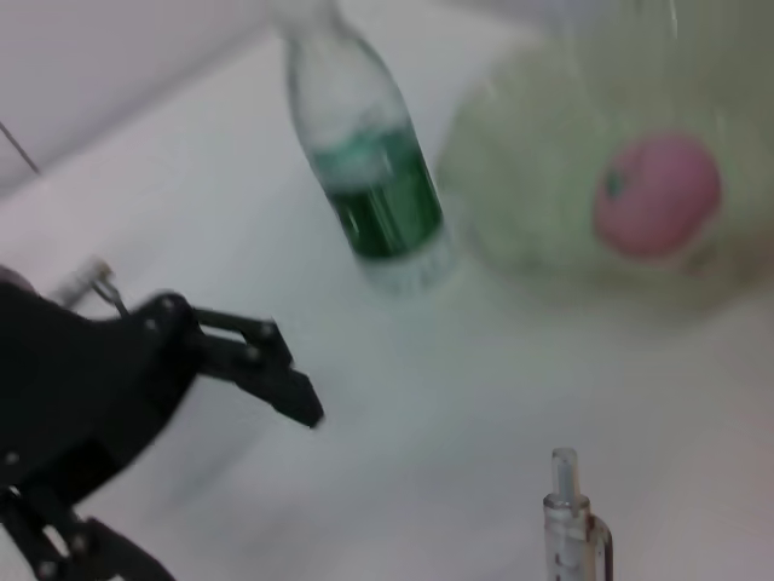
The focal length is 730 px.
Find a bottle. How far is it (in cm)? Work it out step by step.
Pixel: (353, 124)
Opposite edges: (309, 159), (411, 121)
Span in pixels = sqrt((411 - 309)**2 + (159 - 121)**2) = 109 px
Actual span ~ 5.7 cm
Distance from the camera = focal length * actual span / span in pixels = 730 * 5.7 / 109 = 38.2 cm
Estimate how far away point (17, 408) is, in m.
0.218
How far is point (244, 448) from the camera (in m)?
0.400
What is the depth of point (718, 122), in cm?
44.2
